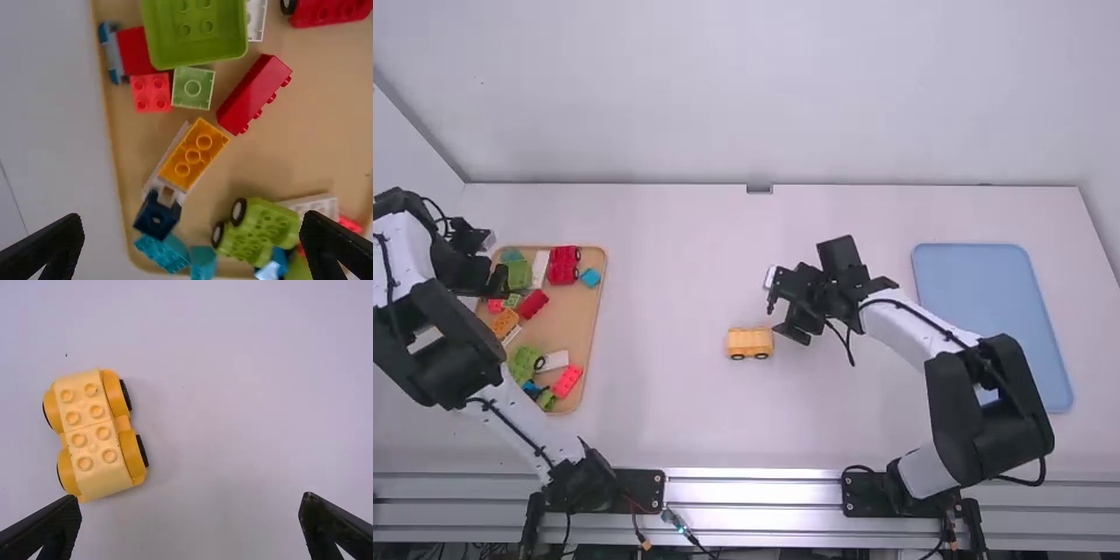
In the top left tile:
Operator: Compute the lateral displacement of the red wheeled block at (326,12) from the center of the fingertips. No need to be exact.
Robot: Right by 10 cm
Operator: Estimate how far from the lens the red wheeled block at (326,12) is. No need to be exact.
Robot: 16 cm
